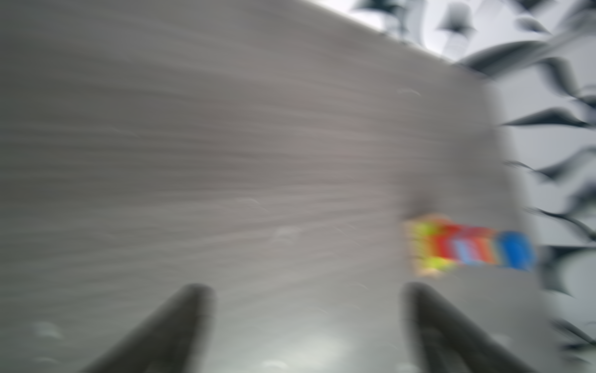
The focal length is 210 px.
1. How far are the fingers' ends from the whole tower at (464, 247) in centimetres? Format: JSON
{"estimate_cm": 25.9}
